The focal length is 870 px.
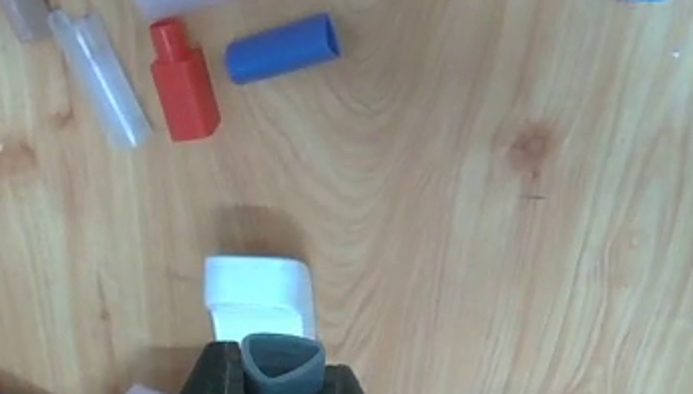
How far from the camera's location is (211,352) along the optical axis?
0.452 ft

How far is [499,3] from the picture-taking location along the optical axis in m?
0.233

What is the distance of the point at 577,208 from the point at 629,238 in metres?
0.018

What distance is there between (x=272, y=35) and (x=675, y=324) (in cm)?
15.2

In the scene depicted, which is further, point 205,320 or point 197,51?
point 205,320

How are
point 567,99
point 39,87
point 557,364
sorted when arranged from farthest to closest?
point 557,364
point 39,87
point 567,99

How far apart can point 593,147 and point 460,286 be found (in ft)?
0.198

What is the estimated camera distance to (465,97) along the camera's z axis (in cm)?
24.7

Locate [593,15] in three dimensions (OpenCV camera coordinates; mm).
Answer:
(63, -46, 232)

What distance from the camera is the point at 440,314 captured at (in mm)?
284

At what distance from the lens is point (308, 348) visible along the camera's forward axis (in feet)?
0.424

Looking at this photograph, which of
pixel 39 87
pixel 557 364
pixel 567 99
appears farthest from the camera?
pixel 557 364

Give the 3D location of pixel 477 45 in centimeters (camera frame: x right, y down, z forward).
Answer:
(3.5, -4.0, 24.0)

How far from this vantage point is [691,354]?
27.7cm

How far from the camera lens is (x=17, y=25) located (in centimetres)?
24.5

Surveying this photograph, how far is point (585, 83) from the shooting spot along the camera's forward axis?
241 millimetres

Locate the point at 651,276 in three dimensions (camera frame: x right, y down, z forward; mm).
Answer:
(91, 24, 266)

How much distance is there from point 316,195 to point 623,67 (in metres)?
0.094

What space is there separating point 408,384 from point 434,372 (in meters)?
0.011

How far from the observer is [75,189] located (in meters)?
0.280

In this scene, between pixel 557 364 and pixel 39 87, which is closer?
pixel 39 87

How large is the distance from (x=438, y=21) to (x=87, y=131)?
11.3 centimetres

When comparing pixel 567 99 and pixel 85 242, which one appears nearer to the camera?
pixel 567 99
